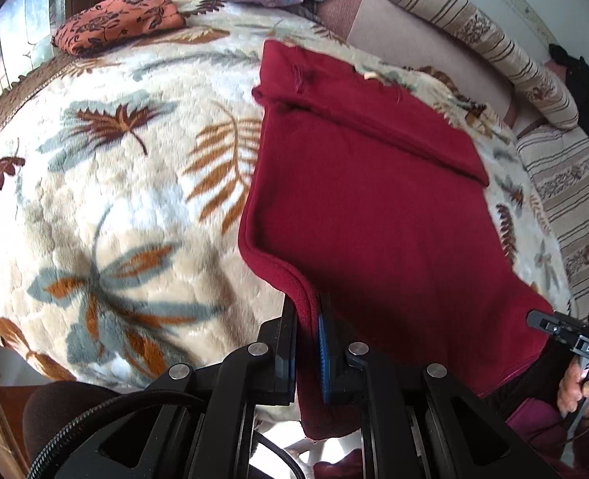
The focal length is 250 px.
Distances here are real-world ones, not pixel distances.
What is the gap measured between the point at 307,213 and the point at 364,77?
0.349 meters

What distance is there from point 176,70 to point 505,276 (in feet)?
1.622

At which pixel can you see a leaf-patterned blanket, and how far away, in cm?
(114, 200), 15.8 cm

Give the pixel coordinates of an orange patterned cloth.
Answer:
(117, 19)

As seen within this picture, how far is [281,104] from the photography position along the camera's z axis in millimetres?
257

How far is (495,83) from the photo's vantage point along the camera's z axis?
1.728 ft

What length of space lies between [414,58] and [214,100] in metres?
0.617

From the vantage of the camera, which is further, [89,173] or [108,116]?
[108,116]

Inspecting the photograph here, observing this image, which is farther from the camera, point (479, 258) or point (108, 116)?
point (479, 258)

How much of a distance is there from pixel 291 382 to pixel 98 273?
0.496ft

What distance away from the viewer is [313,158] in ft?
0.776

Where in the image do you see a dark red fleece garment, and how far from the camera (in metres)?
(374, 217), 0.222 metres

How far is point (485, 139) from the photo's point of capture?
0.519 m

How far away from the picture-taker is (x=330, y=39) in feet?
1.518

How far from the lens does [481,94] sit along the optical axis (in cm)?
55.8

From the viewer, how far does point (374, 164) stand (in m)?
0.265

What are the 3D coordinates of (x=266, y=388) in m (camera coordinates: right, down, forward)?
(-0.009, 0.043, 0.065)

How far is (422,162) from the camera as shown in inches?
12.23

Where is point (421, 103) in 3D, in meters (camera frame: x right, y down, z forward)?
(0.251, -0.271, 0.410)

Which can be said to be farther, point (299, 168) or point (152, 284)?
point (299, 168)
